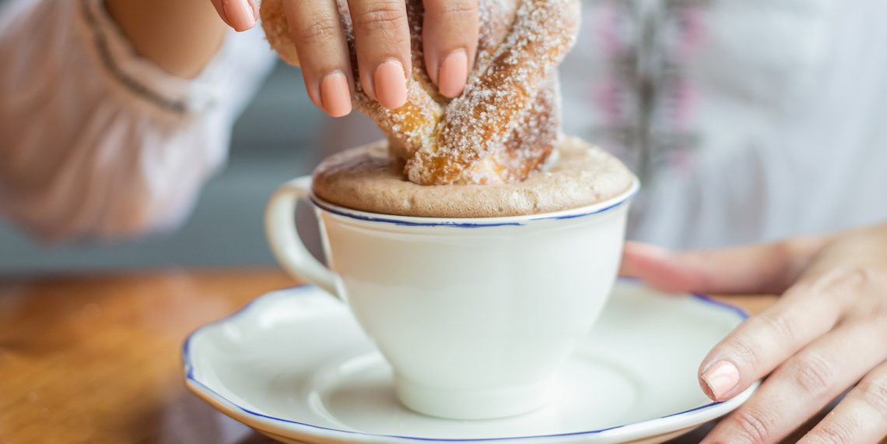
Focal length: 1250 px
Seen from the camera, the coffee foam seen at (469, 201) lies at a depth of 33 centimetres.
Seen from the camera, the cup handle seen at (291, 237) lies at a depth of 42 centimetres.
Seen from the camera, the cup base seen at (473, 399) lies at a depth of 37 centimetres.
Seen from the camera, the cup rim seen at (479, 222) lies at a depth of 33 centimetres.
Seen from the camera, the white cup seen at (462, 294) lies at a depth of 34 centimetres.
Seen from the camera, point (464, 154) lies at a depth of 34 centimetres.
